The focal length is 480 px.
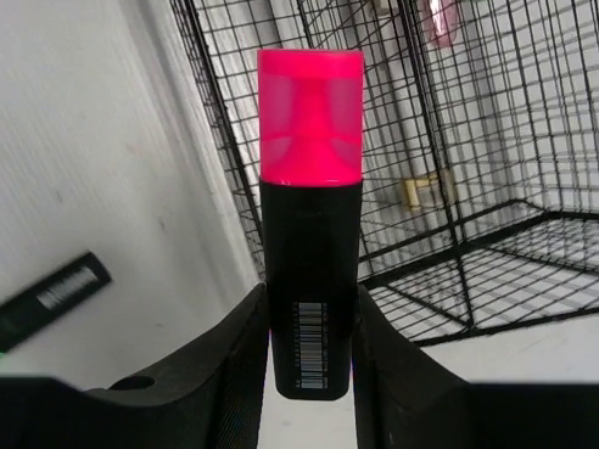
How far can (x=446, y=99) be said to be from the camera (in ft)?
1.159

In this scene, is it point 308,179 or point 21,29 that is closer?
point 308,179

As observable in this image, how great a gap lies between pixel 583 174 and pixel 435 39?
186 millimetres

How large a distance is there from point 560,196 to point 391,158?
155mm

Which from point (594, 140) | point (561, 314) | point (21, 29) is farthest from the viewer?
point (594, 140)

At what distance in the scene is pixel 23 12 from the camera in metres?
0.291

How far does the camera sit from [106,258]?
0.311 metres

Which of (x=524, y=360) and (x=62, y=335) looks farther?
(x=524, y=360)

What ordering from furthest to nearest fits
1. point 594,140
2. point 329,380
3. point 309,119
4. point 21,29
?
point 594,140 → point 21,29 → point 329,380 → point 309,119

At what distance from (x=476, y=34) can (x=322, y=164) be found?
0.981 ft

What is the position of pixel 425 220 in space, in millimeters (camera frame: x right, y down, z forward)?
(95, -3, 353)

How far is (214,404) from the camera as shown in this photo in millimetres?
70

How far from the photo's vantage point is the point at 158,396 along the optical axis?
2.57 inches

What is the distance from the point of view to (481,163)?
36.5cm

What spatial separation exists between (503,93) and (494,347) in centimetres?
20.7

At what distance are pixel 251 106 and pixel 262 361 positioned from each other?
23.9 centimetres

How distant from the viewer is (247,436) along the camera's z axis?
9.7cm

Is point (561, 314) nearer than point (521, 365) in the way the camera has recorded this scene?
Yes

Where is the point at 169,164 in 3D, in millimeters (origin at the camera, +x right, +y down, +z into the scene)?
(-83, -38, 316)

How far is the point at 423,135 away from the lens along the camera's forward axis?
0.352 m

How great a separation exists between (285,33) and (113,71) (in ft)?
0.367

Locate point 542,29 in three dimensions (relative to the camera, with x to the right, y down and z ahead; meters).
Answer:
(0.192, -0.154, 0.369)

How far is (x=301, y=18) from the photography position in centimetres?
32.6
